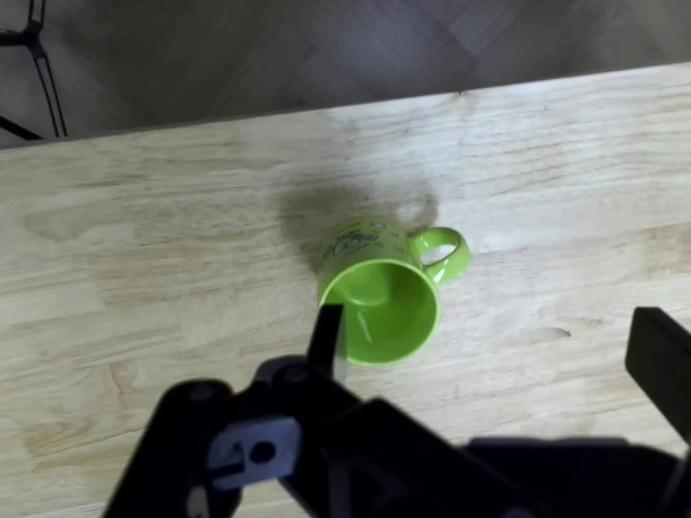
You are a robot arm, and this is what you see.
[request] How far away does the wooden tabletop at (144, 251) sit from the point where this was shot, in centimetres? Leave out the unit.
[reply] 43.9
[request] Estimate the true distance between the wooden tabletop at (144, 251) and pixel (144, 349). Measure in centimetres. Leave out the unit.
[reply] 9.2
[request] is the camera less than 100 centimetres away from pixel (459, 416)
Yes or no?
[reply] yes
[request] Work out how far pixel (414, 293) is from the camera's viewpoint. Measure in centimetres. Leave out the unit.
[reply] 41.6
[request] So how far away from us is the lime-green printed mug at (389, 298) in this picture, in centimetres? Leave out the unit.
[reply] 45.4
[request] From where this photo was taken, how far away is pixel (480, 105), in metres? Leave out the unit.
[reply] 0.405
